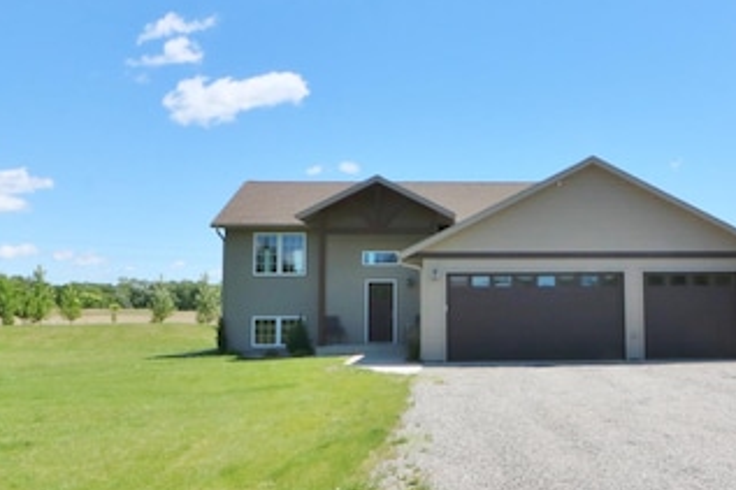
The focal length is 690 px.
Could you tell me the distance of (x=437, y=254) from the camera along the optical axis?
18206 millimetres

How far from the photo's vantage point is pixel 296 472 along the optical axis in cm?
810

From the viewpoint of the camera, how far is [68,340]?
107ft

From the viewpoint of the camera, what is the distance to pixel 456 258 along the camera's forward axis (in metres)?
18.1

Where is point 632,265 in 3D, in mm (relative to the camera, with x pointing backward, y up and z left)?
(-17508, -538, -7063)

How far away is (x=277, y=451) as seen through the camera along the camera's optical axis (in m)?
9.20

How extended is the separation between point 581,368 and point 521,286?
3090 millimetres

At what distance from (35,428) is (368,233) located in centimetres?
1217

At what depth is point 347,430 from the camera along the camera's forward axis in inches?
372

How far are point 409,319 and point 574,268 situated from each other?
662 centimetres

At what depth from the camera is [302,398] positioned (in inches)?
495

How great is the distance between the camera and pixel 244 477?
8441 millimetres

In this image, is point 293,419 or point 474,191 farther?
point 474,191

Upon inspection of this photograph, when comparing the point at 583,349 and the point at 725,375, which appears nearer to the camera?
the point at 725,375

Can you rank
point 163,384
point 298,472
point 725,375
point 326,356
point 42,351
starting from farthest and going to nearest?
point 42,351 > point 326,356 > point 163,384 > point 725,375 > point 298,472

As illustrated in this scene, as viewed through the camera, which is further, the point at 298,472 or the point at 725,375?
the point at 725,375

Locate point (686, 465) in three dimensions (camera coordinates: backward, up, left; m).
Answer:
(-6.61, -2.32, -3.35)

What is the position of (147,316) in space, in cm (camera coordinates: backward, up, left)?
(-5242, -546, 1545)

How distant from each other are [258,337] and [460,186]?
971 cm

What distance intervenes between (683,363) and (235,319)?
14297mm

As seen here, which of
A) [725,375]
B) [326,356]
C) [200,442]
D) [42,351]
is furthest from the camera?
[42,351]

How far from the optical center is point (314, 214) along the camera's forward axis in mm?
22369

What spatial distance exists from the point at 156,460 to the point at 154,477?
68 cm
